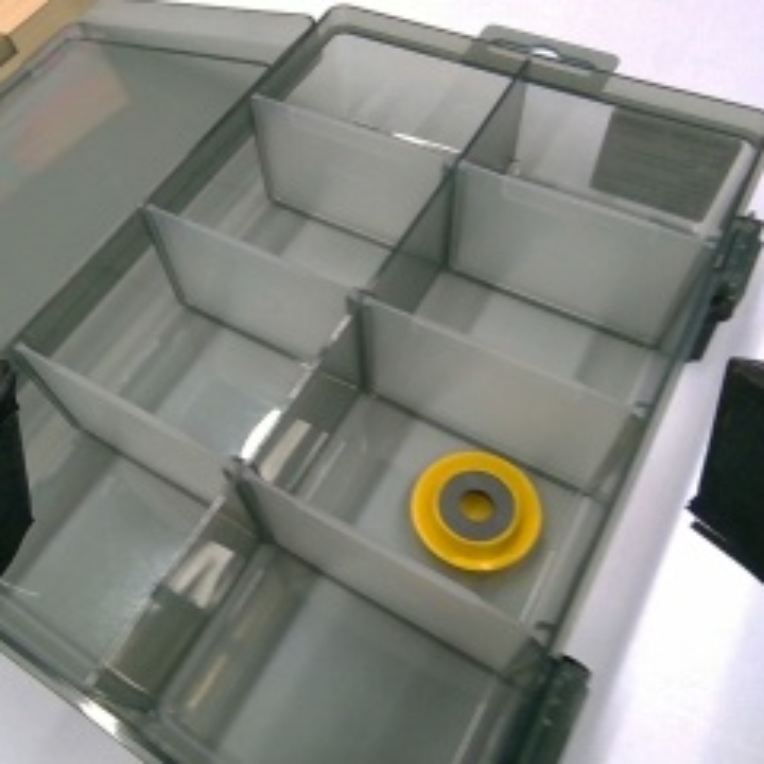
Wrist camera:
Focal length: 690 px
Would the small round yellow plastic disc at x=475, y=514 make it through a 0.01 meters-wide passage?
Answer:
no
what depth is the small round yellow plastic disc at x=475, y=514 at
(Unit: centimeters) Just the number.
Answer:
16.5
